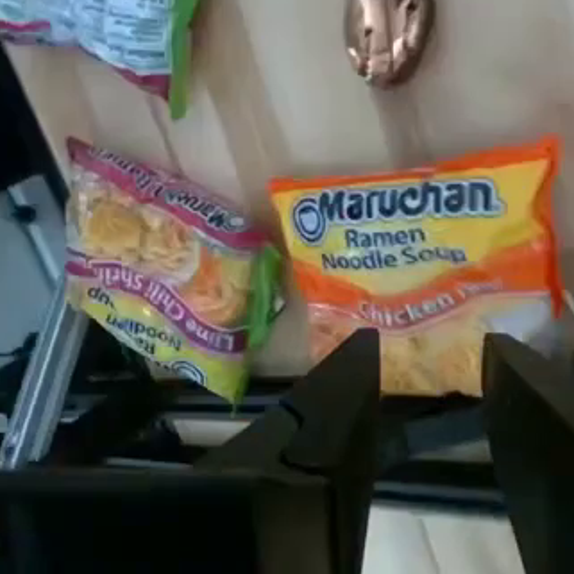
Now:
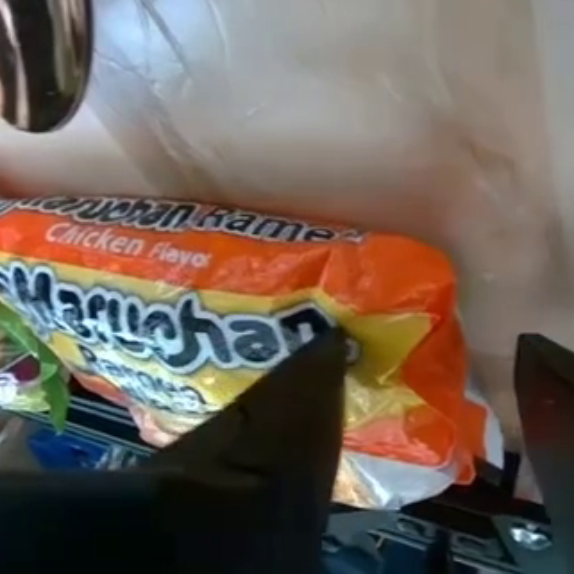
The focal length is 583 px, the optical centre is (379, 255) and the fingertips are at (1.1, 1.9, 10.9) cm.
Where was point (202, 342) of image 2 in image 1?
[430, 198]
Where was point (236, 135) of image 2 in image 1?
[450, 118]
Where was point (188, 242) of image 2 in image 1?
[423, 166]
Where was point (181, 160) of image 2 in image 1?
[417, 140]
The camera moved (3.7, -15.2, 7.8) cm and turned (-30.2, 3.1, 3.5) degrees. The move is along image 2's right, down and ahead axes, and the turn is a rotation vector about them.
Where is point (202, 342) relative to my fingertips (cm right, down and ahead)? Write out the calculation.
Same point in image 1: (430, 198)
Lens distortion: small
With the camera's turn undone = (430, 198) rotated by (30.2, -3.1, -3.5) degrees = (390, -167)
Parallax in y = -167 - 342 = -509 px
Pixels from centre = -167 - 255 = -422 px
Depth = (focal length · move down - pixels from centre · move ahead) / parallax = (583 · (-15.2) - (-422) · 7.8) / (-509) = (-8861.6 - (-3291.6)) / (-509) = -5570 / (-509) = 10.9 cm
Right of the camera = (x - centre x) · depth / focal length = (202 - 379) · 10.9 / 583 = -3.3 cm
Down from the camera = (y - centre y) · depth / focal length = (342 - 255) · 10.9 / 583 = 1.6 cm
Offset = (right, down, depth) - fingertips = (-3.3, 1.6, 10.9) - (1.1, 1.9, 10.9) = (-4.4, -0.3, 0.0) cm
Is that point where the fingertips would close? maybe
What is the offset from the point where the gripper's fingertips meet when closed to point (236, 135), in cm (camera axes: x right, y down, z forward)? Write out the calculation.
Same point in image 1: (450, 118)
Lens distortion: small
With the camera's turn undone = (450, 118) rotated by (30.2, -3.1, -3.5) degrees = (413, -300)
Parallax in y = -300 - 135 = -435 px
Pixels from centre = -300 - 255 = -555 px
Depth = (focal length · move down - pixels from centre · move ahead) / parallax = (583 · (-15.2) - (-555) · 7.8) / (-435) = (-8861.6 - (-4329)) / (-435) = -4532.6 / (-435) = 10.4 cm
Right of the camera = (x - centre x) · depth / focal length = (236 - 379) · 10.4 / 583 = -2.6 cm
Down from the camera = (y - centre y) · depth / focal length = (135 - 255) · 10.4 / 583 = -2.1 cm
Offset = (right, down, depth) - fingertips = (-2.6, -2.1, 10.4) - (1.1, 1.9, 10.9) = (-3.7, -4.0, -0.5) cm
Is that point where the fingertips would close? no
